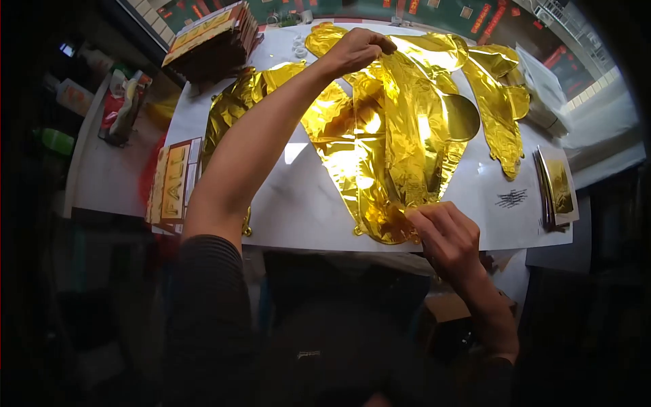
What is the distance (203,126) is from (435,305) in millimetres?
925

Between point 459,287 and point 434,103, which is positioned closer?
point 459,287

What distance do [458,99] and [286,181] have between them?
34.8cm

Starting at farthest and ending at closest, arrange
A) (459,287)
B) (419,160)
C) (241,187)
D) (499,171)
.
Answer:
1. (499,171)
2. (419,160)
3. (459,287)
4. (241,187)

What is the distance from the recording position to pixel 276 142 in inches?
9.41

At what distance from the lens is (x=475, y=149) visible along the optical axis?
1.128 ft

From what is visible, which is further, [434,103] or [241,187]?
[434,103]

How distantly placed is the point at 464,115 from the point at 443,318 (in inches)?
25.17

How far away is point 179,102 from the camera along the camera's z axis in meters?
0.40

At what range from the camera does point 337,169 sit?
35.9 centimetres

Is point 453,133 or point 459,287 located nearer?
point 459,287

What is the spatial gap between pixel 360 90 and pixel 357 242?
0.986ft

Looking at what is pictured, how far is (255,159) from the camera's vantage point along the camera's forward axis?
8.52 inches

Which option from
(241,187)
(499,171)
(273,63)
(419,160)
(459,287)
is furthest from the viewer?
(273,63)

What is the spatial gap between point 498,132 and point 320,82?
0.41 meters

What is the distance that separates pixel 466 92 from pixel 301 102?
16.53 inches

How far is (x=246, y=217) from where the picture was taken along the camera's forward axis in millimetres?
360

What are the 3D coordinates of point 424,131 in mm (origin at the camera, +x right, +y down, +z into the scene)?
(150, -139, 300)

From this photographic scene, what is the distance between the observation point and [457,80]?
0.38m

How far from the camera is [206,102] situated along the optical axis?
0.39 m

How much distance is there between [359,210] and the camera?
1.156 feet

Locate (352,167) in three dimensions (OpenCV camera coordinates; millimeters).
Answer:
(35, -85, 356)

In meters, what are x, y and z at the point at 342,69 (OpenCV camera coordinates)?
(0.014, -0.205, 0.240)
